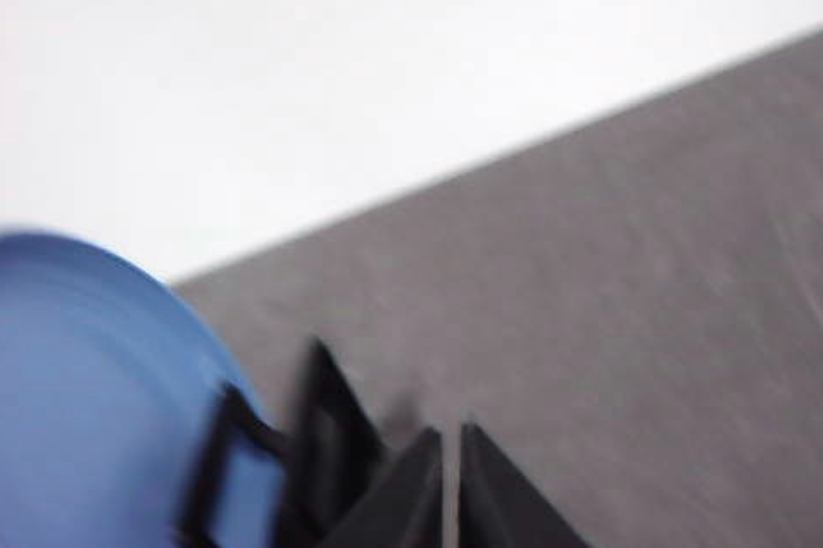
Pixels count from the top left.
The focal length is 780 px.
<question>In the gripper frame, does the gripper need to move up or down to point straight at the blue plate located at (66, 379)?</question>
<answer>down</answer>
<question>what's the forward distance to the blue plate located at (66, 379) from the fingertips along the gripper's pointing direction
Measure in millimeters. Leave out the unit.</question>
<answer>215</answer>
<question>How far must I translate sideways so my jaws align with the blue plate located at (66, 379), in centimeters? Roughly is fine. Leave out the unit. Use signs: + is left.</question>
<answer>+18</answer>
